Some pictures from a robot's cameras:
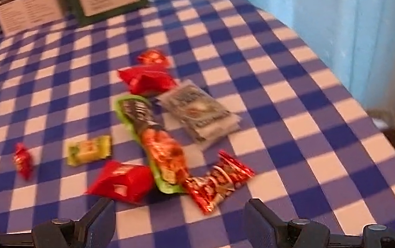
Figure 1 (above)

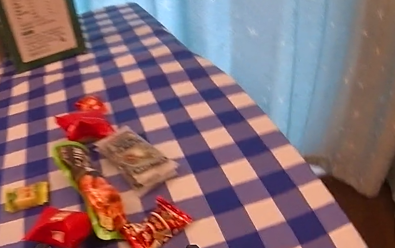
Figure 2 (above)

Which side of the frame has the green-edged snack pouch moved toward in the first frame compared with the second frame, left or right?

Right.

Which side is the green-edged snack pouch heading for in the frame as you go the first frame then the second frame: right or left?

Left.

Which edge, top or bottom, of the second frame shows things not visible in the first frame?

Top.

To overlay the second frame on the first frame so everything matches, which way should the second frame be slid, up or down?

Up.

